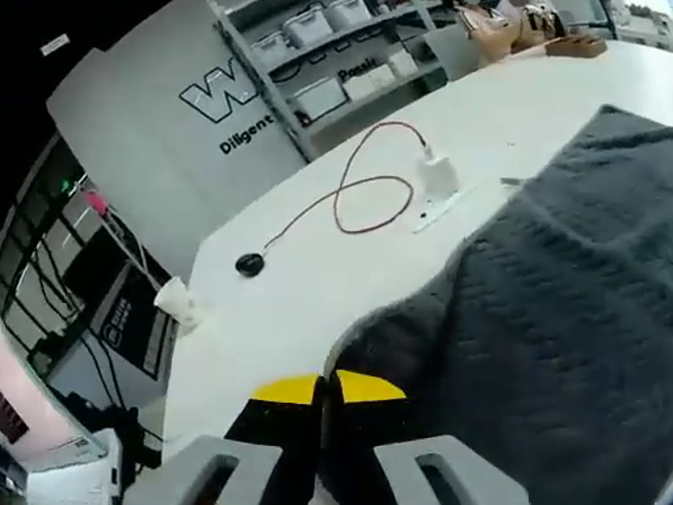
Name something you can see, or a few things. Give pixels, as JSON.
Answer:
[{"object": "coiled cable", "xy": [371, 190]}]

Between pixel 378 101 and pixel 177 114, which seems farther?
pixel 378 101

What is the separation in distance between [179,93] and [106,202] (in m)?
1.121

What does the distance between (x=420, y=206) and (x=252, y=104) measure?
2271 millimetres

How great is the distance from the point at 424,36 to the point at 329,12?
0.851 m

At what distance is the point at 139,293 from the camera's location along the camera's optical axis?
1885mm

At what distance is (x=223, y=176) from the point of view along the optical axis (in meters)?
2.230

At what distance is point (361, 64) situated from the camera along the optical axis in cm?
225.2

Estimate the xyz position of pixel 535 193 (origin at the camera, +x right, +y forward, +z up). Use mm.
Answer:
(247, 273, 72)

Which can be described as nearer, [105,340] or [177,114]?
[105,340]

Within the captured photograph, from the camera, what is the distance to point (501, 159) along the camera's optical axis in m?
0.369

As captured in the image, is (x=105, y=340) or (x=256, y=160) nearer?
(x=105, y=340)

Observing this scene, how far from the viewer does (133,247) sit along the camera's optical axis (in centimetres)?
188.6

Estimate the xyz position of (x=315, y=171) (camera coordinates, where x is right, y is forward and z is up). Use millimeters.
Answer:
(-60, 786, 237)

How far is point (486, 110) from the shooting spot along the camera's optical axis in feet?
1.769

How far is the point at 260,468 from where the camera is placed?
48 mm

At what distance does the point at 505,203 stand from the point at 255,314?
0.378 meters

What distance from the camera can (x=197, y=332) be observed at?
445mm
